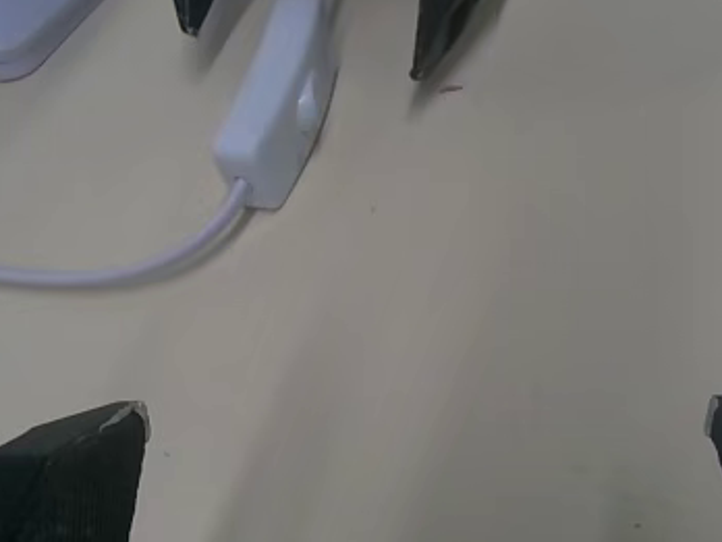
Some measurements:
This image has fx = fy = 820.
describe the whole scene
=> A pale, mostly bare surface with a white plastic housing near the top, left of center, and a white cord running from it to the left edge. Part of another white object shows in the top left corner. Dark gripper parts poke in at the top, lower left and right edge.
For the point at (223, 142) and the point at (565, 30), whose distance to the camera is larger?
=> the point at (565, 30)
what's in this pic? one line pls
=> A wrist-camera view of a light-colored surface with a white corded plastic piece that has a small button-like part on its side, and dark gripper parts at the edges.
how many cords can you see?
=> just one
